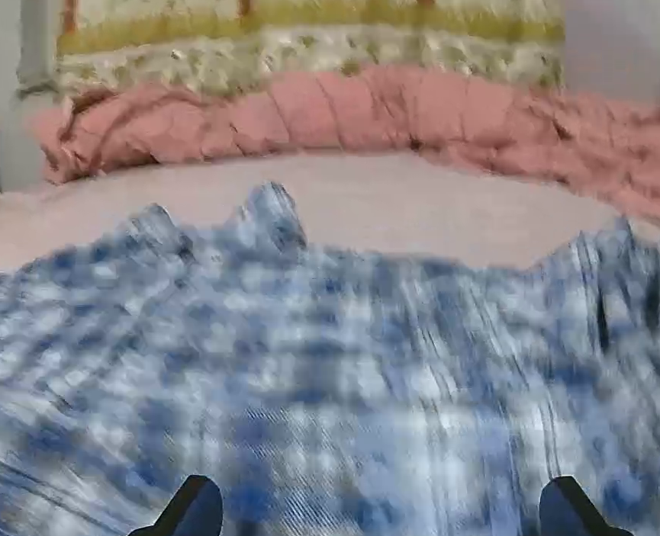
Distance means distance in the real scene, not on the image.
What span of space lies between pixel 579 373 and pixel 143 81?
1.403 m

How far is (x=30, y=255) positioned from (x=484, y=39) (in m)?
1.211

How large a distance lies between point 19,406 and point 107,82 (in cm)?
132.2

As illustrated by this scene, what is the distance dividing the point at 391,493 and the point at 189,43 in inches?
55.95

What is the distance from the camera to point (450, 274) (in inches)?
13.70

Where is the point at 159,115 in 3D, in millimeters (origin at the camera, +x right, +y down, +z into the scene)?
(-419, -386, 1059)

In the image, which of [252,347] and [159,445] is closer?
[159,445]

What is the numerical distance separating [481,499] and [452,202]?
1.666 feet

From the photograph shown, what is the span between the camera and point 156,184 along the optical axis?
2.697 ft

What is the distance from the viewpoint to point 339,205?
23.07 inches

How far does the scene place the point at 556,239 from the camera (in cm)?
46.0

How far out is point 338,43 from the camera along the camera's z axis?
115.6 cm

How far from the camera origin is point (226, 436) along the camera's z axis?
0.525 feet

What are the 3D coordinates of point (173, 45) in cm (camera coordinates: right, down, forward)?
(-47.2, -68.1, 124.0)

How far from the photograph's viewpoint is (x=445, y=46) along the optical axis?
118.2 centimetres

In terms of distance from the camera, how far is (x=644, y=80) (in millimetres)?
1187

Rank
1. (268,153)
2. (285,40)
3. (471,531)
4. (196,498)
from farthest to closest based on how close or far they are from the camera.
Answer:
(285,40) > (268,153) > (471,531) > (196,498)

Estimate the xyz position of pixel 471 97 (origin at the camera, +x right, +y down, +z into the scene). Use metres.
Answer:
(0.287, -0.375, 0.925)

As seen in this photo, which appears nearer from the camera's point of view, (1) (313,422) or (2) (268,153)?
(1) (313,422)

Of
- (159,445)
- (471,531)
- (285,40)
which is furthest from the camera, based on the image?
(285,40)

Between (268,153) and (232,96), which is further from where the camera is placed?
(232,96)

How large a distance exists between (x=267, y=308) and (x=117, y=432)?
15.9 cm

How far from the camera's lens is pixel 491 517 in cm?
12.8
